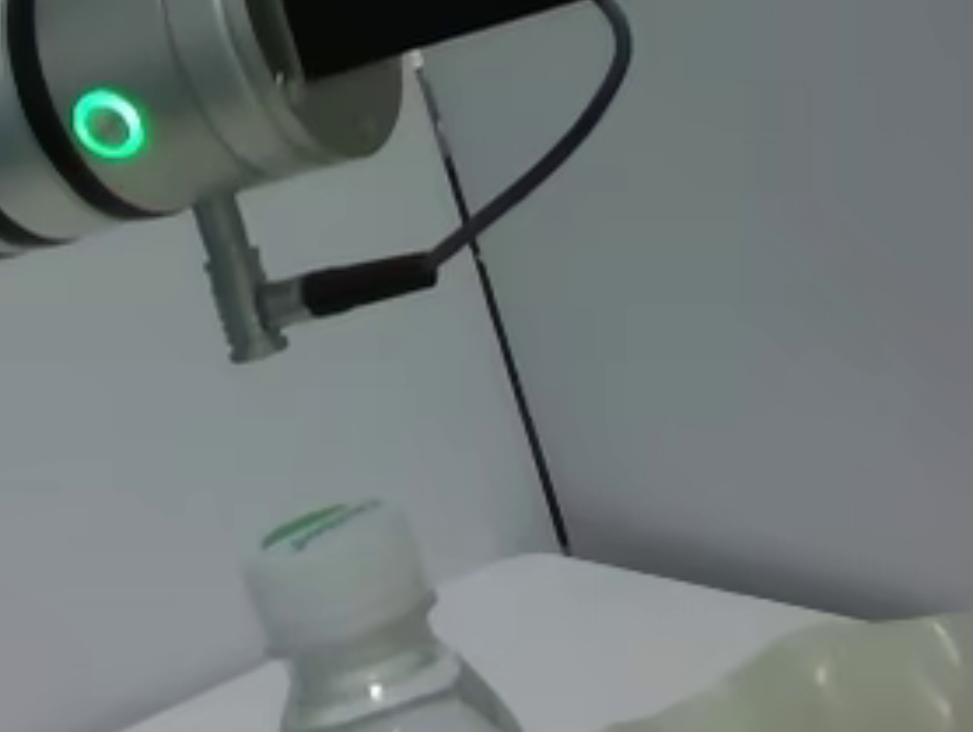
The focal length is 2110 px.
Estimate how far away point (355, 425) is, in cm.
95.8
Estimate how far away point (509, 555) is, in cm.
98.2
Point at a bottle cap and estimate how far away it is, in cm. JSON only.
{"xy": [337, 576], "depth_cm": 38.3}
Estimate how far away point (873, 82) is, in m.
0.692
